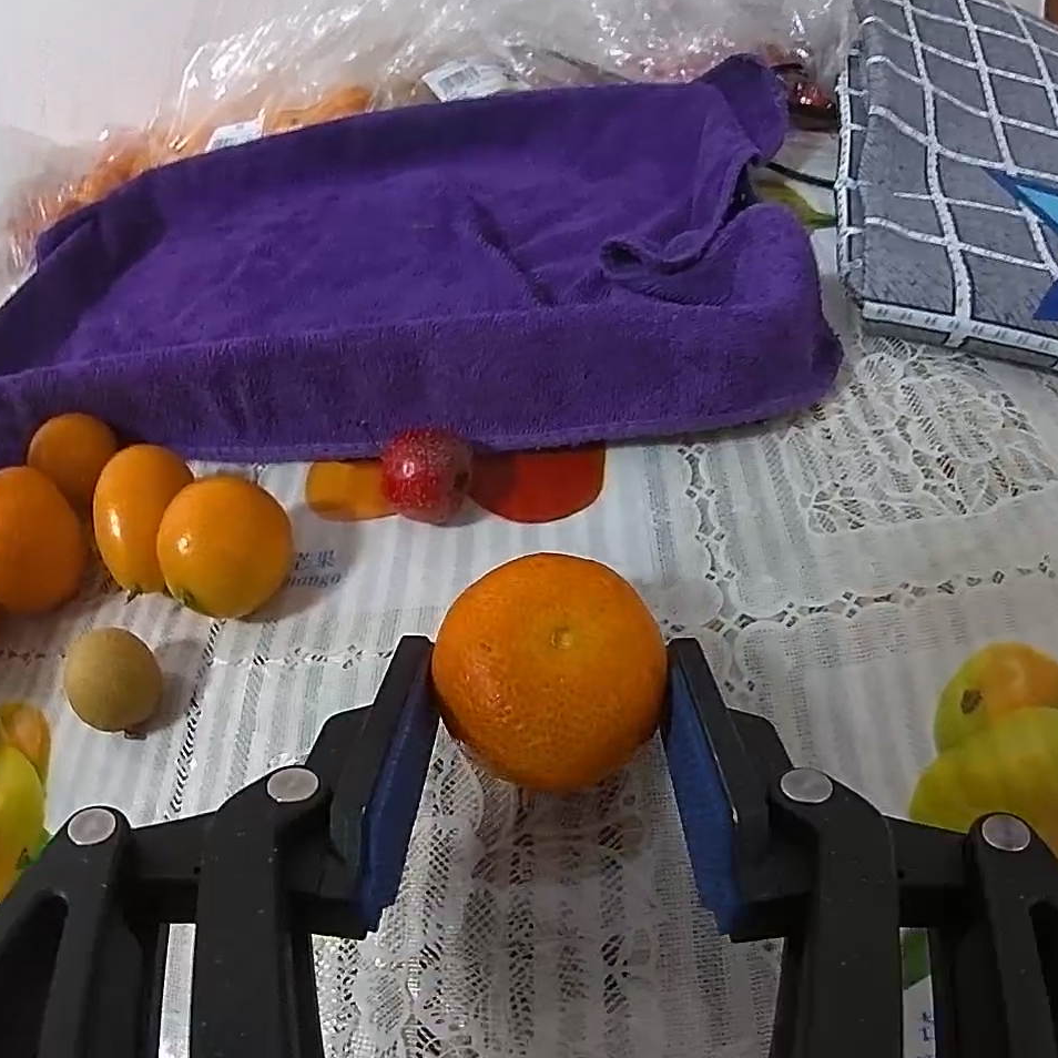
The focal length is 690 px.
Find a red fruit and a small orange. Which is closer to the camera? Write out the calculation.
Red fruit: pixel (427, 465), depth ≈ 15.8 cm
Small orange: pixel (550, 655), depth ≈ 10.2 cm
Depths: 10.2 < 15.8
Closer to the camera: small orange
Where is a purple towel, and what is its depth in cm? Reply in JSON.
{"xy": [526, 270], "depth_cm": 22.9}
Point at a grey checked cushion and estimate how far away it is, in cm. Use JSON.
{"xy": [957, 90], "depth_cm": 24.6}
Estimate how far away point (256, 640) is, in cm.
15.0
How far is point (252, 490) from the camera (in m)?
0.152
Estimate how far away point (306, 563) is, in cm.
16.5
